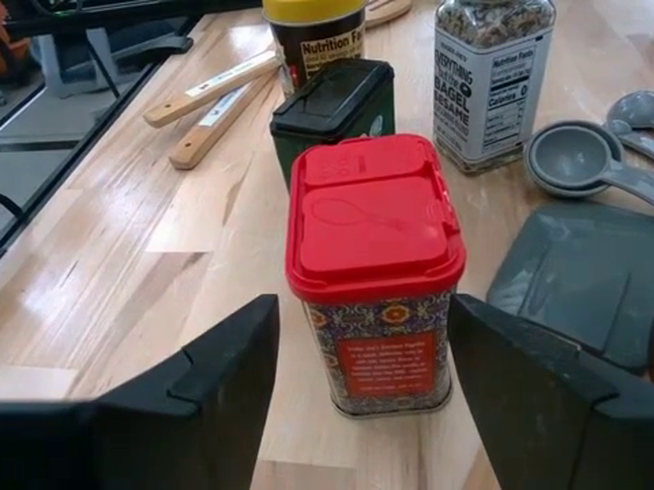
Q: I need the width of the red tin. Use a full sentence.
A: The red tin is approximately 4.4 cm in width.
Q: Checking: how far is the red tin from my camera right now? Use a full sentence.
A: The distance between the lens and the red tin is 10.8 cm.
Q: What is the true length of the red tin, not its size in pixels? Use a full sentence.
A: The physical length of the red tin comes to roughly 9.6 cm.
